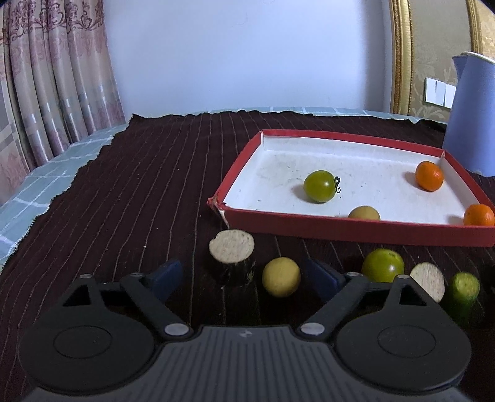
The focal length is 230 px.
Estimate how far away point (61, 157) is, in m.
0.52
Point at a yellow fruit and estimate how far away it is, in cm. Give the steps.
Pixel: (281, 278)
Opposite edges: (262, 277), (300, 277)
Apparent size = 300 - 262 = 38 px
Actual size ≈ 2.6 cm
Distance = focal length * actual size / apparent size = 230 * 2.6 / 38 = 15.7 cm
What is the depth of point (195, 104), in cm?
91.0
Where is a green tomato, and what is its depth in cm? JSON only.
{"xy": [382, 264], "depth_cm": 13.3}
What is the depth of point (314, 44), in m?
0.65
